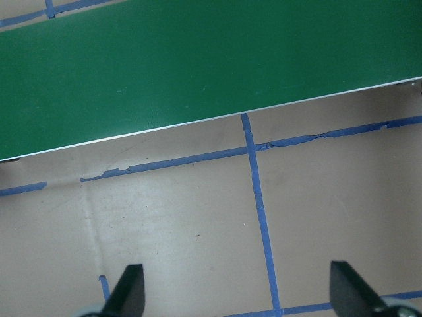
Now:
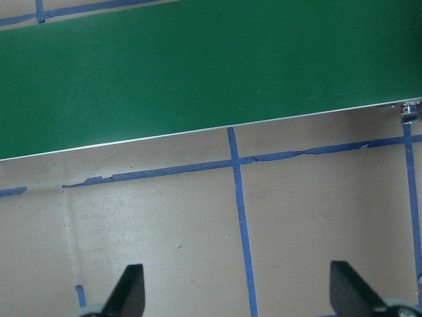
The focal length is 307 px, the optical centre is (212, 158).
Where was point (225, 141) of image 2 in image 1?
[240, 128]
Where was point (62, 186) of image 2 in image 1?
[81, 180]
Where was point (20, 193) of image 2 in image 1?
[41, 188]
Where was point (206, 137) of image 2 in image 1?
[220, 124]
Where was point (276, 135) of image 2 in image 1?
[291, 120]
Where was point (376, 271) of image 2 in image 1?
[399, 254]
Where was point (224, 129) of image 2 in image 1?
[237, 116]
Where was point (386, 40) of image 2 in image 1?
[404, 14]
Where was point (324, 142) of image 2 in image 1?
[341, 125]
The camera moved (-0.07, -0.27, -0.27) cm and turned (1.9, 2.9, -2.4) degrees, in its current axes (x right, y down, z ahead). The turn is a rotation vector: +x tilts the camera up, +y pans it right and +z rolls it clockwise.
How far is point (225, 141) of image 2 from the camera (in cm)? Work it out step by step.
Same point in image 1: (240, 128)
Lens distortion: small
Without the rotation = (240, 128) rotated by (-1.9, -2.9, 2.4) degrees = (225, 139)
Disparity in y = 139 - 141 = -2 px, too small to triangulate
Depth: about 42.7 cm
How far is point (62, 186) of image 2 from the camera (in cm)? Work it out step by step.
Same point in image 1: (81, 180)
Lens distortion: small
Without the rotation = (81, 180) rotated by (-1.9, -2.9, 2.4) degrees = (61, 185)
Disparity in x = 61 - 62 = -1 px, too small to triangulate
Depth: about 43.7 cm
